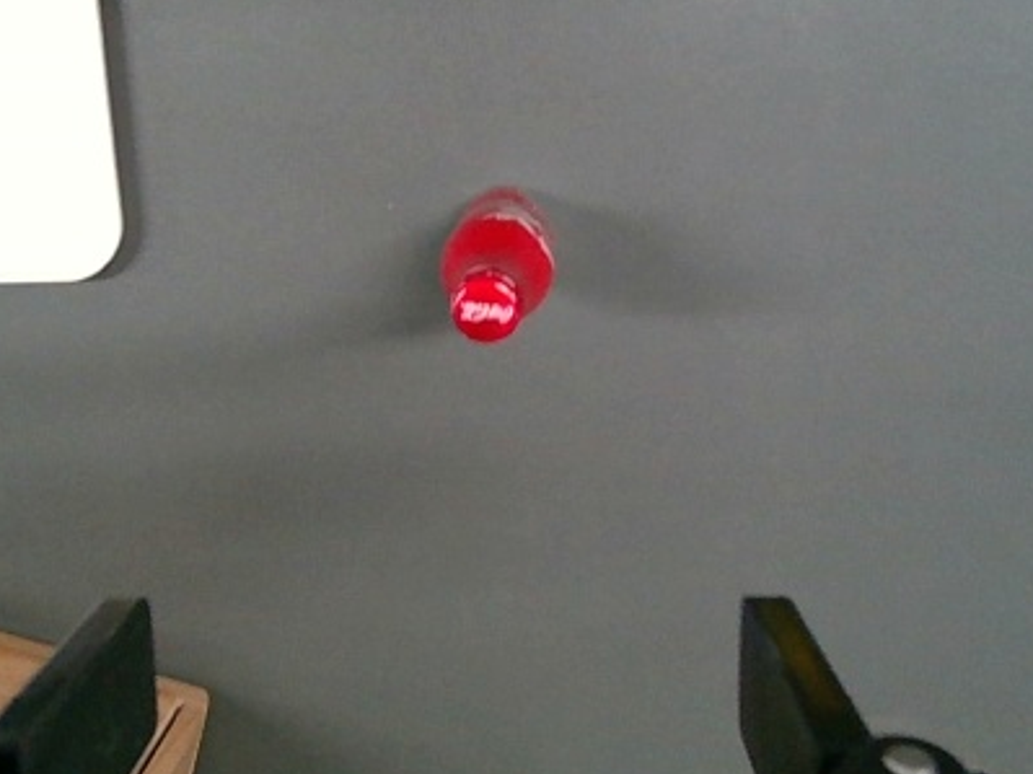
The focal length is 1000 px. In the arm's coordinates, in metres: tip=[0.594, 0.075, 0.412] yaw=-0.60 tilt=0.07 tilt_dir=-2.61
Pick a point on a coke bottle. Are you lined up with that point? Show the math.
Coke bottle: at (498, 265)
Spot straight below the gripper: (493, 300)
Error right in the picture ≈ 0.002 m
Error up in the picture ≈ 0.008 m
Picture right, in the arm's axes = (cos(yaw), sin(yaw)) = (cos(-0.60), sin(-0.60)) = (0.825, -0.565)
Picture up, in the arm's axes = (-sin(yaw), cos(yaw)) = (0.565, 0.825)
Move = error right · picture right + error up · picture up = 0.002 · (0.825, -0.565) + 0.008 · (0.565, 0.825) = (0.006, 0.005) m
New position = tip + move = (0.594, 0.075) + (0.006, 0.005) = (0.600, 0.080) m
Length of the move = √(0.006² + 0.005²) = 0.008 m
Lined up (within 0.02 m)? 0.008 < 0.02, so yes
